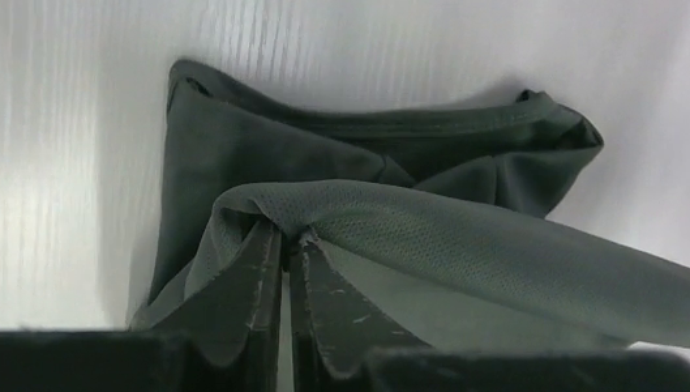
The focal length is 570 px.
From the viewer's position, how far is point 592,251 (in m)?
0.213

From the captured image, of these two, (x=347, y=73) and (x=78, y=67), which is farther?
(x=347, y=73)

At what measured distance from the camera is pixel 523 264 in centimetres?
19.1

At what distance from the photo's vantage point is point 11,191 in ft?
0.648

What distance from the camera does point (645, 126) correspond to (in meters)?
0.350

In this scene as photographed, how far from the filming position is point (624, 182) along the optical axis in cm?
36.3

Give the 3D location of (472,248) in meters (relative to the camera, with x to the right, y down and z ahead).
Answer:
(0.038, 0.016, 0.178)

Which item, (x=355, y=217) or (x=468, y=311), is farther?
(x=468, y=311)

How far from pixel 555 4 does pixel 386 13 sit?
94 mm

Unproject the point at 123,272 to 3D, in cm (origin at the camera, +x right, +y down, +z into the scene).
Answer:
(-9.5, 3.3, 23.3)

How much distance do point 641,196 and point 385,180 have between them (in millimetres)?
200

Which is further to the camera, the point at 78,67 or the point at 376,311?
the point at 78,67

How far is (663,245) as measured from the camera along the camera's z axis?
412 millimetres

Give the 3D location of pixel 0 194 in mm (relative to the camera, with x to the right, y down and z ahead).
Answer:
(-128, 0, 196)

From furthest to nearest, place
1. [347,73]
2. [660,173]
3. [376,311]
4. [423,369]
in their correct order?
1. [660,173]
2. [347,73]
3. [376,311]
4. [423,369]

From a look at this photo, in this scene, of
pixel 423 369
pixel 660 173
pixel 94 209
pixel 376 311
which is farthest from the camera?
pixel 660 173

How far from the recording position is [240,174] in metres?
0.233

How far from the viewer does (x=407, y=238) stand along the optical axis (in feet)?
0.540

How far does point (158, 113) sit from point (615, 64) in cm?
24.5

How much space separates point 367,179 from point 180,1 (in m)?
0.114

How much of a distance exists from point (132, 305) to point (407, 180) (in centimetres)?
13.9

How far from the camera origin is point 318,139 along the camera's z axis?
24.3 centimetres

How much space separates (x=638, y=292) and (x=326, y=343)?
0.183 metres
